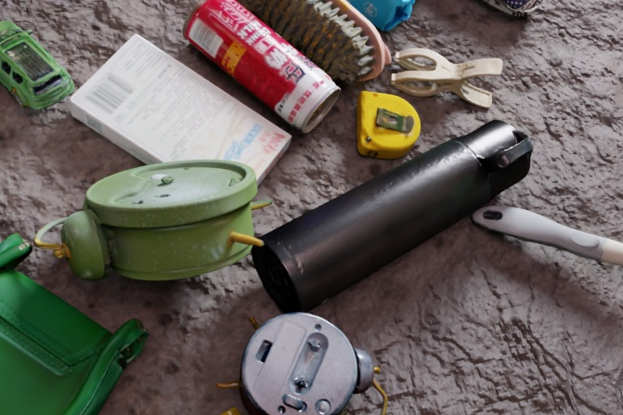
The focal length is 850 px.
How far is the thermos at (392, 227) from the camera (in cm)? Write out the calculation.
Edge pixels: (261, 284), (531, 143)
Real span parallel to the image plane ≈ 24.3 cm
Span in pixels = sqrt((531 - 261)^2 + (284 - 143)^2) = 305 px
Distance from the camera = focal length * real span / span in pixels = 850 * 24.3 / 305 = 67.7 cm
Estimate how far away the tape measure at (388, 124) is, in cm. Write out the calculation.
Edge pixels: (388, 93), (388, 159)
Real span parallel to the image plane ≈ 5.7 cm
Span in pixels = 159 - 93 = 66 px
Distance from the camera = focal length * real span / span in pixels = 850 * 5.7 / 66 = 73.4 cm
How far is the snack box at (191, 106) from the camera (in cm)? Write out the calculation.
Edge pixels: (98, 69), (264, 178)
Real span parallel to the image plane ≈ 16.1 cm
Span in pixels = sqrt((264 - 98)^2 + (178 - 69)^2) = 199 px
Distance from the camera = focal length * real span / span in pixels = 850 * 16.1 / 199 = 68.8 cm
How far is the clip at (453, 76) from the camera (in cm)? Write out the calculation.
Edge pixels: (395, 54), (501, 73)
Real span parallel to the image plane ≈ 9.8 cm
Span in pixels = sqrt((501 - 395)^2 + (73 - 54)^2) = 108 px
Distance from the camera = focal length * real span / span in pixels = 850 * 9.8 / 108 = 77.1 cm
